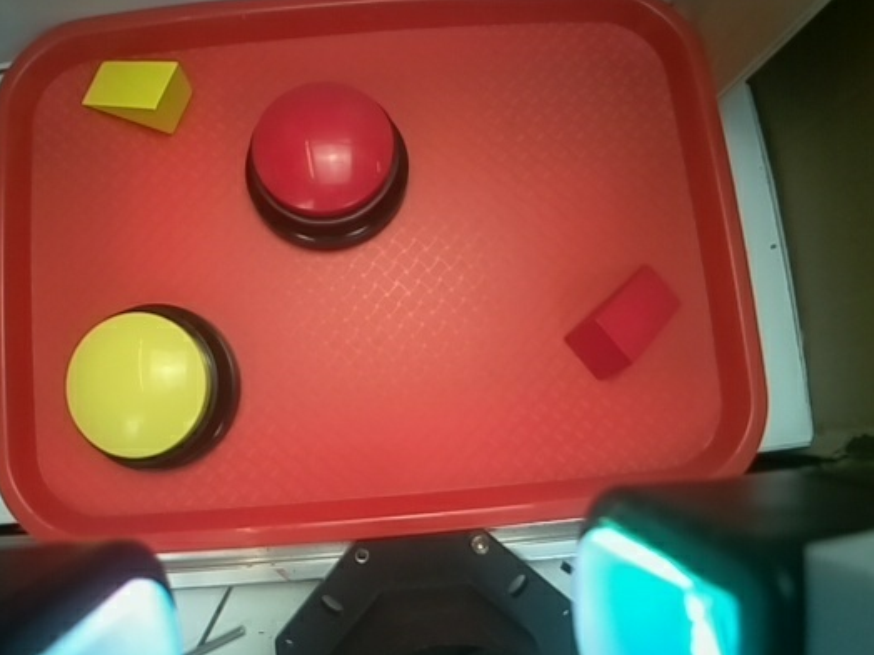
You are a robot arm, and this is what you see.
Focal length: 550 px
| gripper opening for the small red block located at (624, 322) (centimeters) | 3.7 |
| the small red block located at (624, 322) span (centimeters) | 6.8 |
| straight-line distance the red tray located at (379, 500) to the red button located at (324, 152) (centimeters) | 19.7 |
